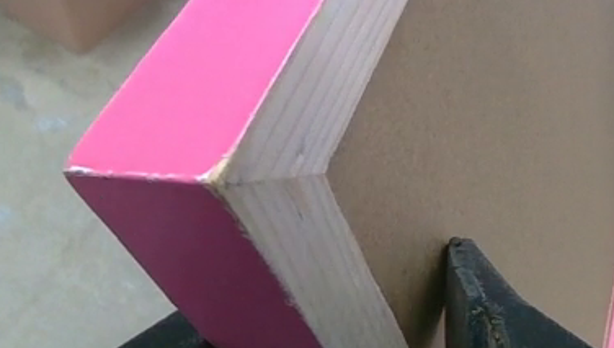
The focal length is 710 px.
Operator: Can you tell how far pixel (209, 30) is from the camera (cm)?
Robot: 8.8 centimeters
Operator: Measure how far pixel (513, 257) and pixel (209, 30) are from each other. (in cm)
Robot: 11.4 centimeters
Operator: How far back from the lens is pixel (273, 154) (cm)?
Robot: 8.0 centimeters
